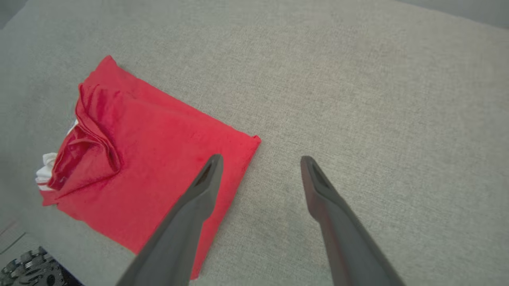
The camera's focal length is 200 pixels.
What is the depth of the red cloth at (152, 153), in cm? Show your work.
Actual span ~ 16.1 cm
Edge pixels: (109, 237), (180, 101)
Span in the image = sqrt((180 - 109)**2 + (237 - 101)**2) = 153 px
Depth = focal length * actual span / span in the image = 200 * 16.1 / 153 = 21.0 cm
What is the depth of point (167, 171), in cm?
20.1
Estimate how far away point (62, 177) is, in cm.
19.9
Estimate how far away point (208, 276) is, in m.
0.18
